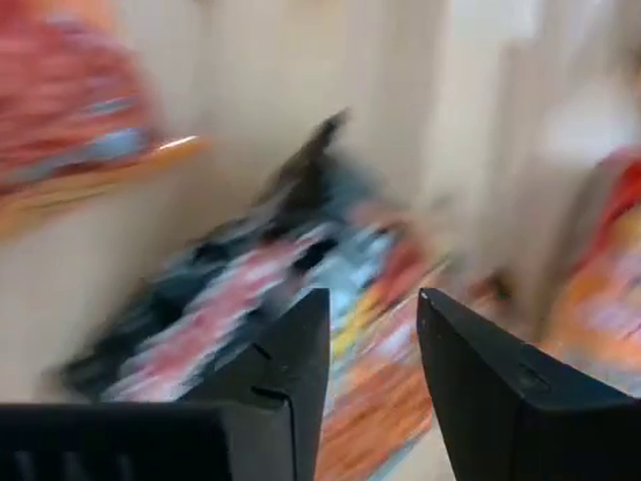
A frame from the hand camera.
Determine the distance from the surface at (230, 165) to the surface at (576, 204). [centimetres] -> approximately 15.9 centimetres
Out of the surface at (323, 44) and the surface at (583, 31), which is closer in? -> the surface at (323, 44)
Which one is closer up, the surface at (230, 165) or the surface at (537, 385)? -> the surface at (537, 385)
